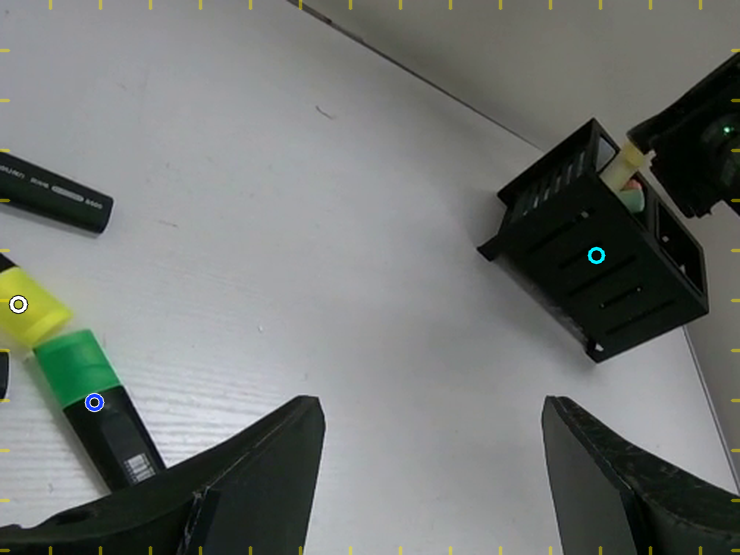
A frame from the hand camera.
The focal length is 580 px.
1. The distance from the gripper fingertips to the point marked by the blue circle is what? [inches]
About 7.7 inches
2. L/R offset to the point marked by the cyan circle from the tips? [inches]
5.5 inches right
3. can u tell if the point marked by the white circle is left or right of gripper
Left
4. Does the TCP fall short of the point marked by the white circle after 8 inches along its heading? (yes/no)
No
